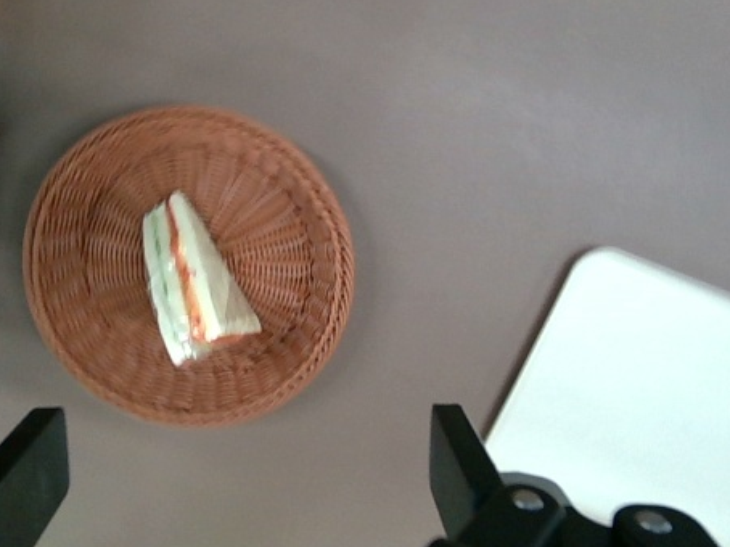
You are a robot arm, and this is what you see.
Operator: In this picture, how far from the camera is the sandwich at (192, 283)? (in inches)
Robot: 20.0 inches.
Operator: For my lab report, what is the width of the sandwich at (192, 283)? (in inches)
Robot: 2.7 inches.
